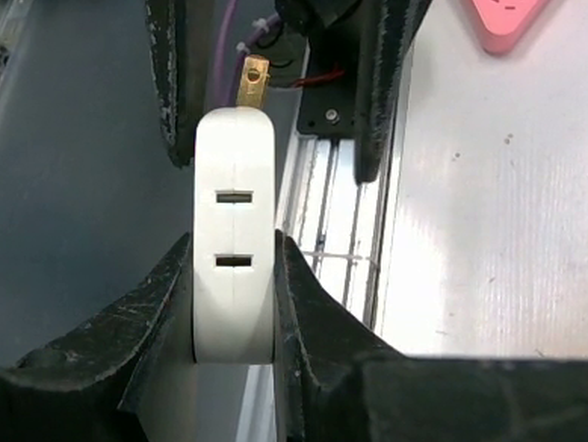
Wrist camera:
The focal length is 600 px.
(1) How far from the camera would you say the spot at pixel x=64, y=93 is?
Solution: Around 68.1 cm
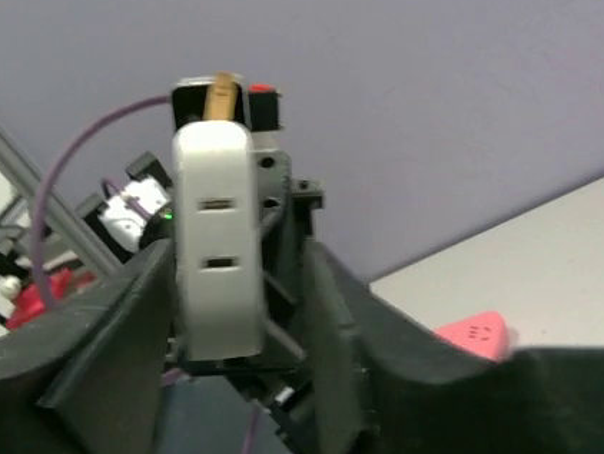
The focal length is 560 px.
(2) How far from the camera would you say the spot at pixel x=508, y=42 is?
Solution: Around 70.1 cm
